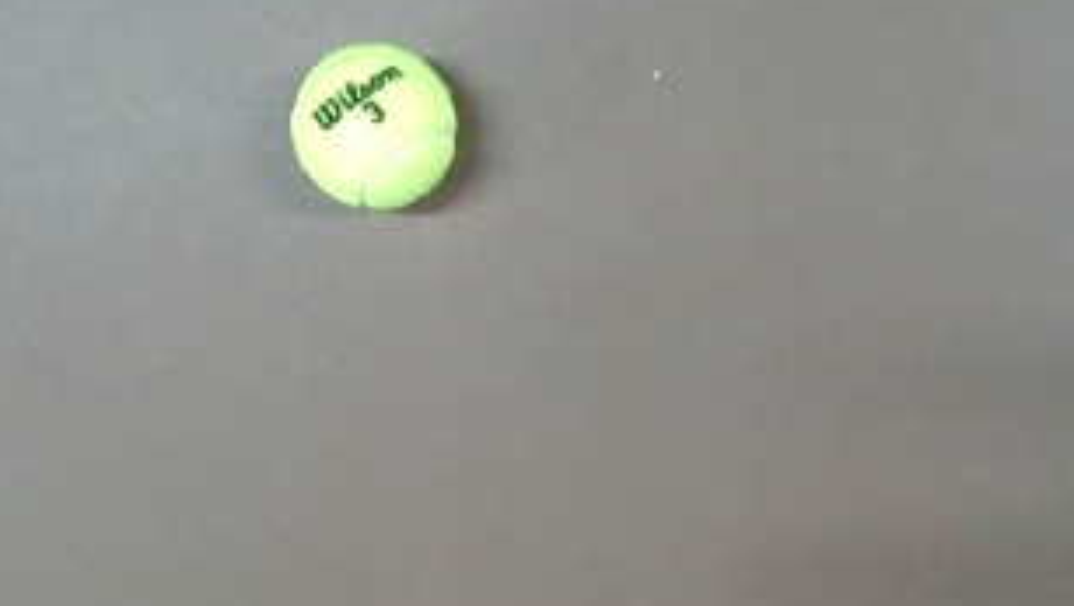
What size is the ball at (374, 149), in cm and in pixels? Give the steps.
True size ≈ 6.6 cm
Edges: (374, 43), (374, 208)
Apparent size = 208 - 43 = 165 px
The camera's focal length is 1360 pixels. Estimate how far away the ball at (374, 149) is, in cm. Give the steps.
Depth = focal length * true size / apparent size = 1360 * 6.6 / 165 = 54.4 cm
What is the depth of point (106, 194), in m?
0.612
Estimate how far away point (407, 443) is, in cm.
62.8
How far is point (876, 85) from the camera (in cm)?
59.6
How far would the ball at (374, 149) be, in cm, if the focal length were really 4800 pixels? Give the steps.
Depth = focal length * true size / apparent size = 4800 * 6.6 / 165 = 192.0 cm
